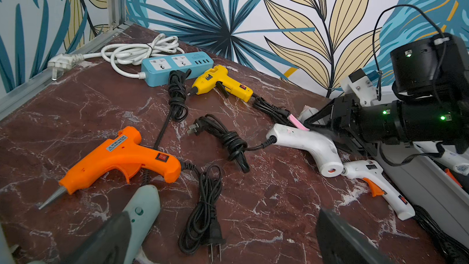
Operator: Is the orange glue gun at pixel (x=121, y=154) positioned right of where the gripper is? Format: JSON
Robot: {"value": false}
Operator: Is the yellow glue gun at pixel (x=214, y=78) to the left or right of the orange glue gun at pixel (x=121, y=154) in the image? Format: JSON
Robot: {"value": "right"}
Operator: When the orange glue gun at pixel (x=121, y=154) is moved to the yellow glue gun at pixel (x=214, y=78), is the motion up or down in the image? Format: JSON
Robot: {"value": "up"}
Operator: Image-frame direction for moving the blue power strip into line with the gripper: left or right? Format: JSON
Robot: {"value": "right"}
